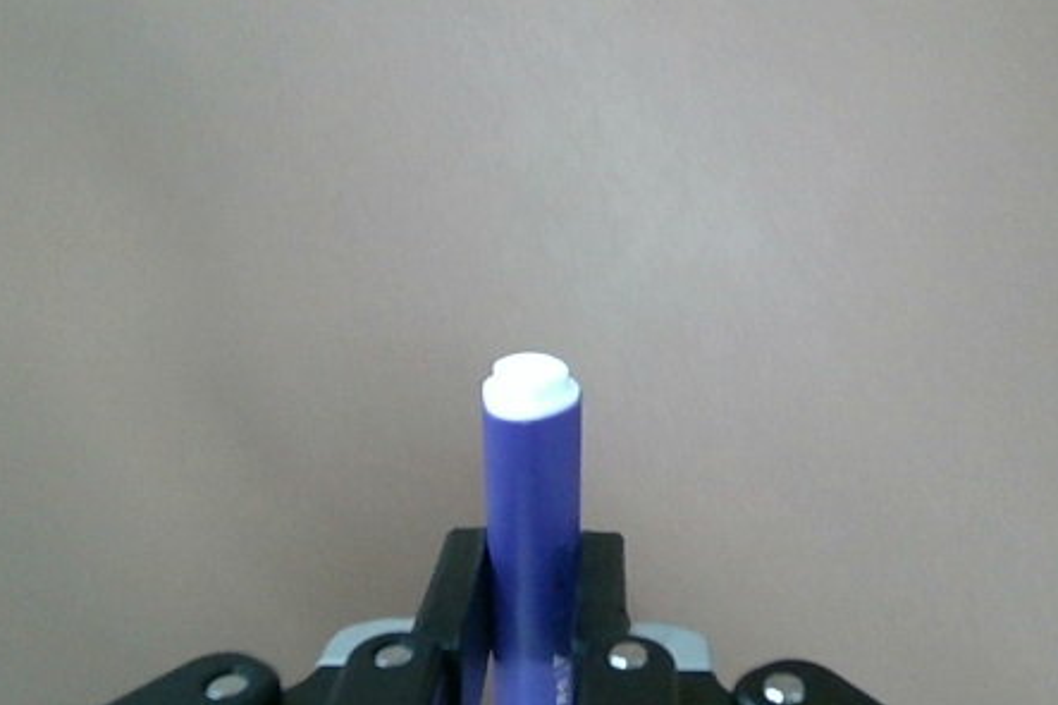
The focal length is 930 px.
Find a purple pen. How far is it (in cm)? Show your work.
Pixel: (531, 397)
Edge pixels: (493, 578), (574, 578)
Size in pixels = 574 - 493 = 81 px
True size ≈ 1.3 cm
Depth = focal length × true size / size in pixels = 930 × 1.3 / 81 = 14.9 cm
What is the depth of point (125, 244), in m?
0.339
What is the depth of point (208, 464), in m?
0.330
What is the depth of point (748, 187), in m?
0.339
